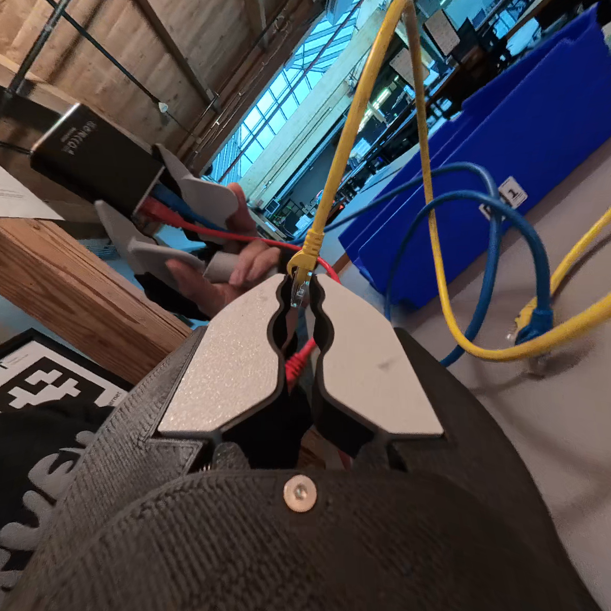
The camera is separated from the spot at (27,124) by 2595 millimeters.
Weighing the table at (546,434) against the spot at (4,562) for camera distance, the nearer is the table at (546,434).
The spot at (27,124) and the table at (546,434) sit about 4119 millimeters from each other.
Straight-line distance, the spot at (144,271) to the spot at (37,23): 3555 millimeters.
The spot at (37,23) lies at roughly 2128 millimeters from the camera.
